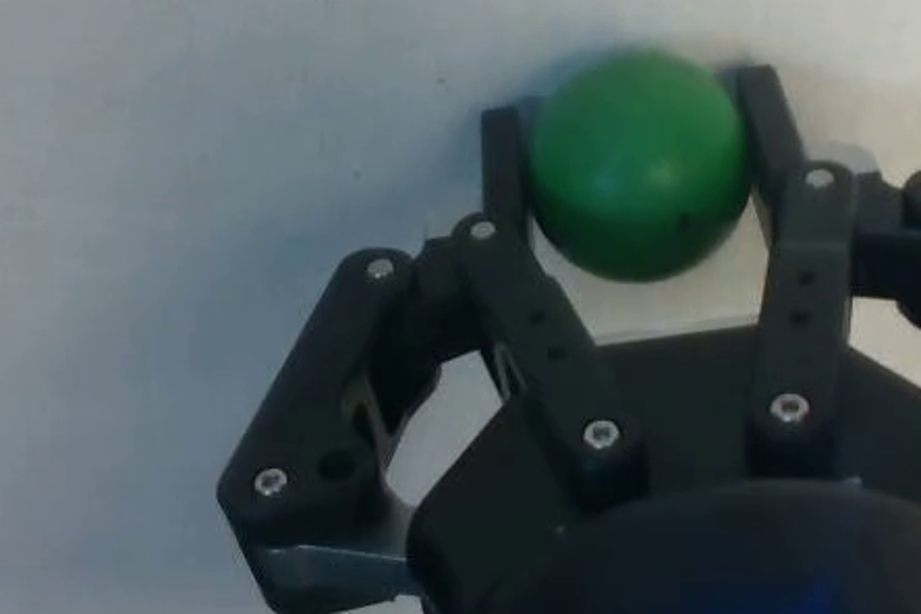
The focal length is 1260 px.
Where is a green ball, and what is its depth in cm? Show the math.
Location: (642, 164)
Edges: (531, 175), (746, 156)
Span in the image = √((746 - 531)² + (175 - 156)²) = 216 px
True span ≈ 4.0 cm
Distance = focal length · true span / span in the image = 1260 · 4.0 / 216 = 23.3 cm
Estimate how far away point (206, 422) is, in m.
0.318
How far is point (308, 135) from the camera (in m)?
0.265
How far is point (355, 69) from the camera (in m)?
0.255
